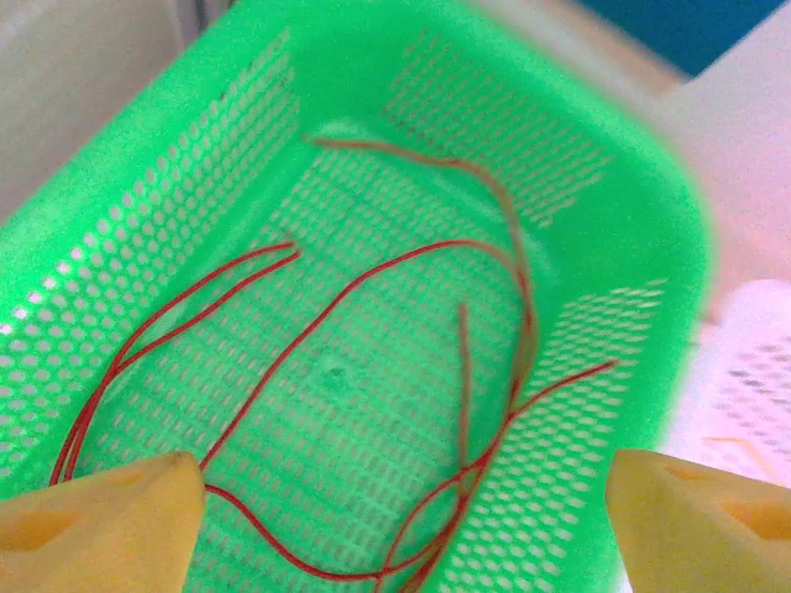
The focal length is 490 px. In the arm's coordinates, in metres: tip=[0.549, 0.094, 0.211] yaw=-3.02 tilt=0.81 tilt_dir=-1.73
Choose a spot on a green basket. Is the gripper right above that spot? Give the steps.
Green basket: at (204, 173)
Going straight down, the gripper lands at: (309, 465)
Error right in the picture ~ -0.064 m
Error up in the picture ~ 0.138 m
Picture right, in the arm's axes = (cos(yaw), sin(yaw)) = (cos(-3.02), sin(-3.02)) = (-0.993, -0.121)
Picture up, in the arm's axes = (-sin(yaw), cos(yaw)) = (0.121, -0.993)
Move = error right * picture right + error up * picture up = -0.064 * (-0.993, -0.121) + 0.138 * (0.121, -0.993) = (0.080, -0.129) m
New position = tip + move = (0.549, 0.094) + (0.080, -0.129) = (0.629, -0.035) m
Distance to move = sqrt(0.080**2 + (-0.129)**2) = 0.152 m
Lined up (within 0.02 m)? 0.152 >= 0.02, so no
